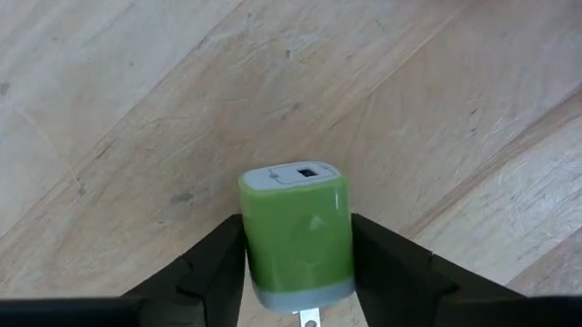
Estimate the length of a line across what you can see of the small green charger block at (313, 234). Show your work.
Physical size ≈ 2.7 cm
Endpoints: (248, 243), (350, 229)
Size in pixels = √((350 - 248)² + (243 - 229)²) = 103 px
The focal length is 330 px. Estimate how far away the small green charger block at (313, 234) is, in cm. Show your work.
Depth = focal length · physical size / size in pixels = 330 · 2.7 / 103 = 8.7 cm
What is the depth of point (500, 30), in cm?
10.1
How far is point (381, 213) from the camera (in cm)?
11.3
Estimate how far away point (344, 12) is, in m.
0.097
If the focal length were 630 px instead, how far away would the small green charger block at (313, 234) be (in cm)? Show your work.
Depth = focal length · physical size / size in pixels = 630 · 2.7 / 103 = 16.5 cm
